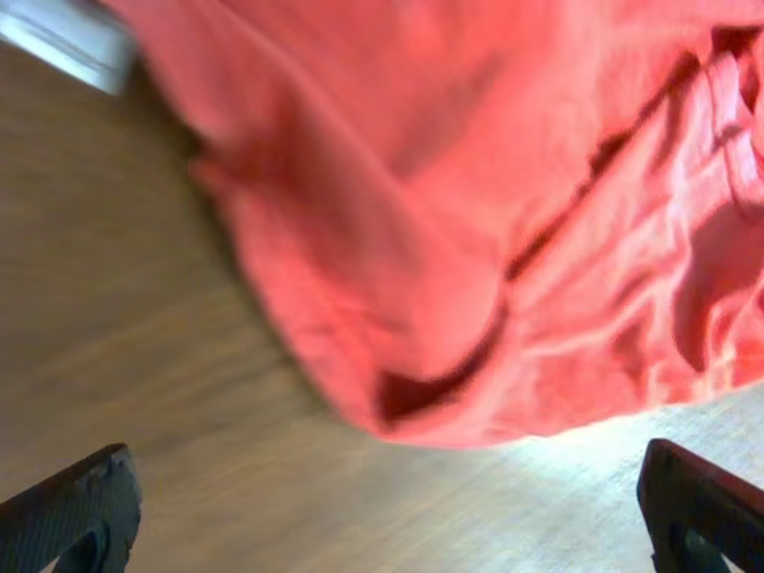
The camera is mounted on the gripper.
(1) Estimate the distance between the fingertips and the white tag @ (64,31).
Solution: Estimated at 155 mm.
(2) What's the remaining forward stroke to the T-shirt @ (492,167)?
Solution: Looks like 138 mm.
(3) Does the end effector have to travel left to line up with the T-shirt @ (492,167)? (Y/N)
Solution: N
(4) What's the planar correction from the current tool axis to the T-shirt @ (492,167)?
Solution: Move 40 mm right and 24 mm up.
